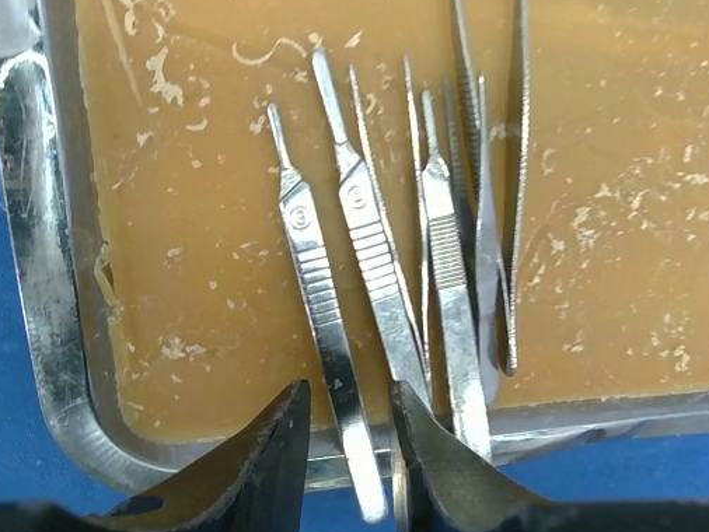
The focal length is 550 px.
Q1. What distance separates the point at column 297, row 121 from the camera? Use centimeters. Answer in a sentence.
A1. From the viewpoint of this photo, the point at column 297, row 121 is 14.7 cm away.

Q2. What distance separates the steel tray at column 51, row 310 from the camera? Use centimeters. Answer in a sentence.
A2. From the viewpoint of this photo, the steel tray at column 51, row 310 is 13.7 cm away.

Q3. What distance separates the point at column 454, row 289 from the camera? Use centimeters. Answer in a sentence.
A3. From the viewpoint of this photo, the point at column 454, row 289 is 15.9 cm away.

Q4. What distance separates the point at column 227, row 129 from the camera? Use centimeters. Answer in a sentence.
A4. From the viewpoint of this photo, the point at column 227, row 129 is 14.4 cm away.

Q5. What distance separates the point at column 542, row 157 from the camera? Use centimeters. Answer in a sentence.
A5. From the viewpoint of this photo, the point at column 542, row 157 is 16.3 cm away.

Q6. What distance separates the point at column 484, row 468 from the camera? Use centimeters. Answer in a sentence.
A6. From the viewpoint of this photo, the point at column 484, row 468 is 8.5 cm away.

